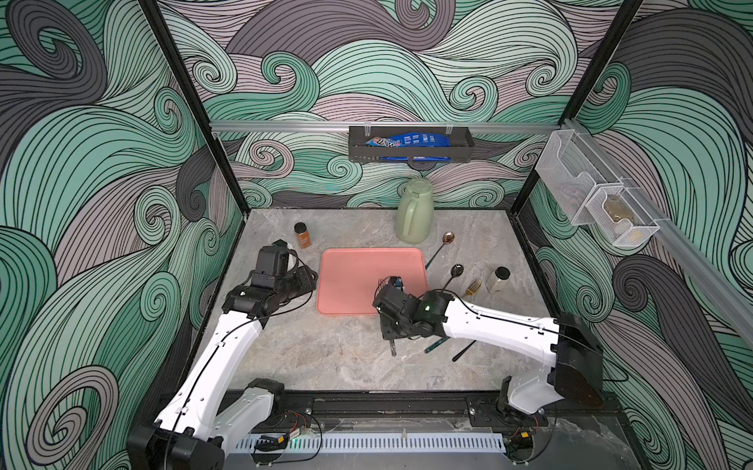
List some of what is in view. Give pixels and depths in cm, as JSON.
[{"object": "black base rail", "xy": [386, 406], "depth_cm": 76.6}, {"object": "blue snack bag", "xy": [408, 139], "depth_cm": 94.3}, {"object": "orange spice jar black lid", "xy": [300, 227], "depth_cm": 104.0}]
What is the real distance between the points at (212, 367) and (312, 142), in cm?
81.0
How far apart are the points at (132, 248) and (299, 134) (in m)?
0.603
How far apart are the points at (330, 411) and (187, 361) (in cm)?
48.0
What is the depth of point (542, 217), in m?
1.103
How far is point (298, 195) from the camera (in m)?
1.234
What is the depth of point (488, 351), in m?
0.860
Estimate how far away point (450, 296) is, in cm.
55.4
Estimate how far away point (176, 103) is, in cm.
84.0
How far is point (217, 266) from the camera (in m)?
1.063
